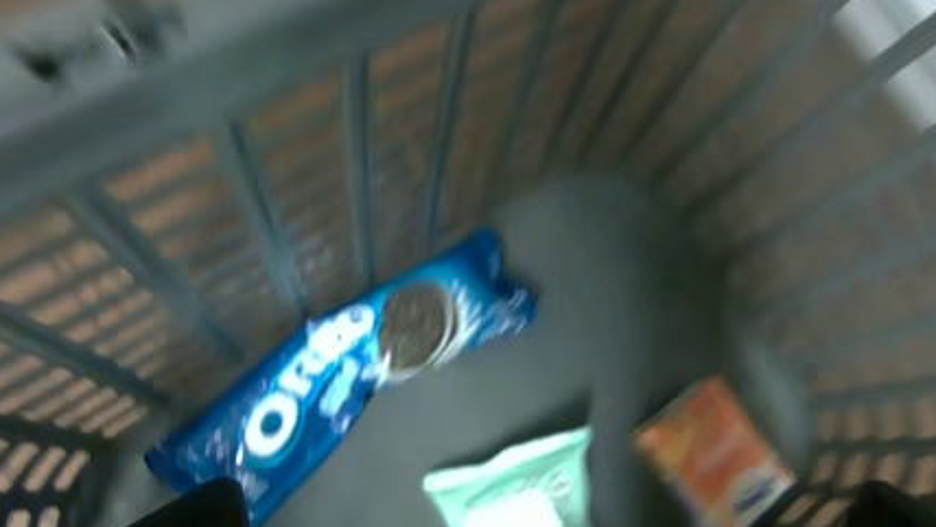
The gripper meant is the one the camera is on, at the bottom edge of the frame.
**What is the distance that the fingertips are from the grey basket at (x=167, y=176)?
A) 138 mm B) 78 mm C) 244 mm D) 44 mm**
A

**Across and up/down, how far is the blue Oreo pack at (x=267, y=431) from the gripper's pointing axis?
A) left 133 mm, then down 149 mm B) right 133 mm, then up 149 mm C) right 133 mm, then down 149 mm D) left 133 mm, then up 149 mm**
A

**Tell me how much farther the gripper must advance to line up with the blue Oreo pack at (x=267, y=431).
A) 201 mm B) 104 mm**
A

